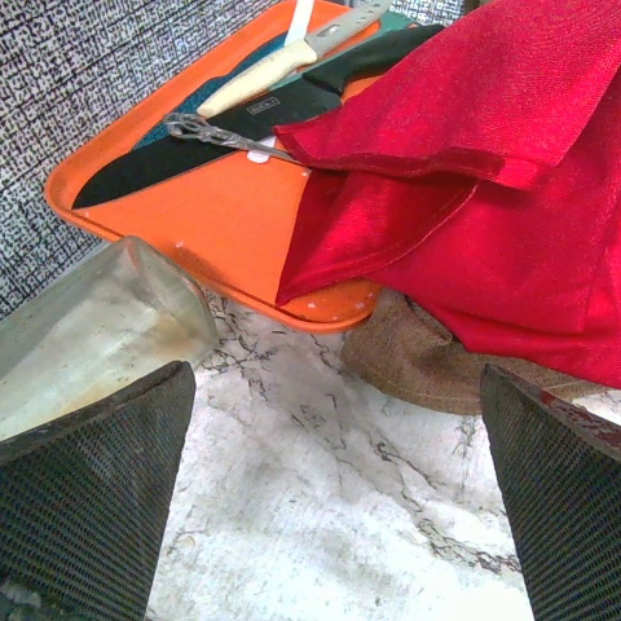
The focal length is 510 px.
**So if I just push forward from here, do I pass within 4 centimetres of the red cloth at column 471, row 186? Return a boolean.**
False

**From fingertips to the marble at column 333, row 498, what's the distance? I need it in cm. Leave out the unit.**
8.6

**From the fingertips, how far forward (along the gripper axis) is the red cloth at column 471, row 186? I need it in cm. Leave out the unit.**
6.1

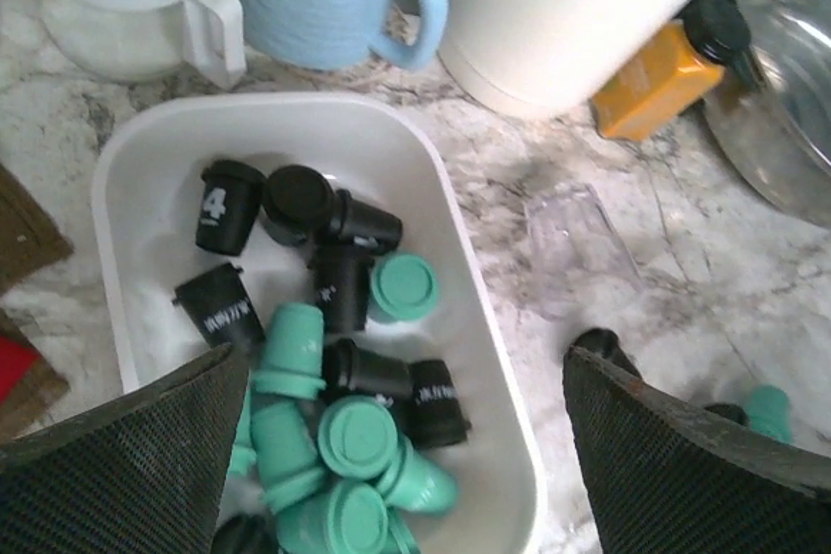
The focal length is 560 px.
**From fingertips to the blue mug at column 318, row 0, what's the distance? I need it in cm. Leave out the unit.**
23.1

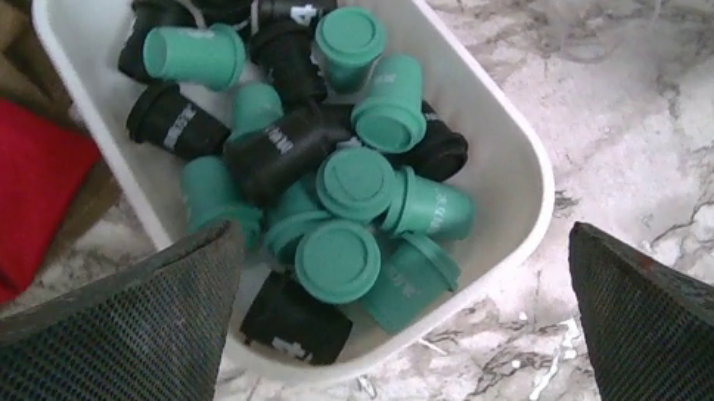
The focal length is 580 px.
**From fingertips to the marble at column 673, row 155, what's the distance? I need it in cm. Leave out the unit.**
26.4

